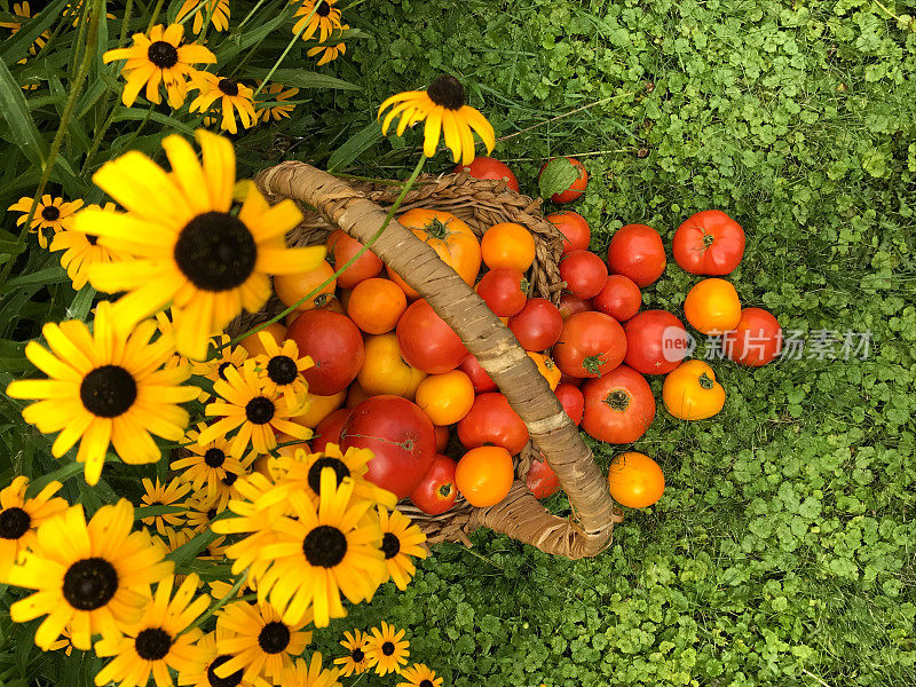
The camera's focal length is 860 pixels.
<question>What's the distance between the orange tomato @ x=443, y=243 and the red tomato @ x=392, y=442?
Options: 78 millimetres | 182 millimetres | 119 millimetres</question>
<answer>182 millimetres</answer>
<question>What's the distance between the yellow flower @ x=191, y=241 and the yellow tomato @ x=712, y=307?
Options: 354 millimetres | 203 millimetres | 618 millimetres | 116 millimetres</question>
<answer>618 millimetres</answer>
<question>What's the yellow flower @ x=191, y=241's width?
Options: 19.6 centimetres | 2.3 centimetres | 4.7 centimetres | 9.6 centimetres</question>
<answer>9.6 centimetres</answer>
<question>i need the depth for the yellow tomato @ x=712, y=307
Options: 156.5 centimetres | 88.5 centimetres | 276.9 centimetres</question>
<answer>88.5 centimetres</answer>
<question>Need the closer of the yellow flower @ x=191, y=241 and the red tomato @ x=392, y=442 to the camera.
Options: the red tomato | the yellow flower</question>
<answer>the yellow flower</answer>
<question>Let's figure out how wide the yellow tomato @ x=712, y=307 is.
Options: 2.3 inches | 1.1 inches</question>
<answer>2.3 inches</answer>
